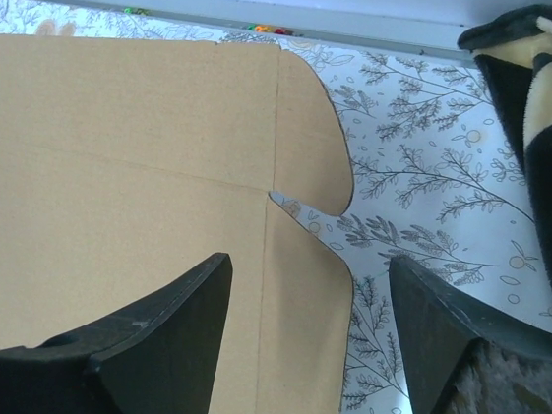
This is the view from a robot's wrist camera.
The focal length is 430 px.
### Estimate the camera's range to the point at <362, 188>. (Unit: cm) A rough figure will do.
Around 31cm.

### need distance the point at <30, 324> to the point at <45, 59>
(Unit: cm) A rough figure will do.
Estimated: 18cm.

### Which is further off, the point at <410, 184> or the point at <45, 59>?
The point at <410, 184> is further away.

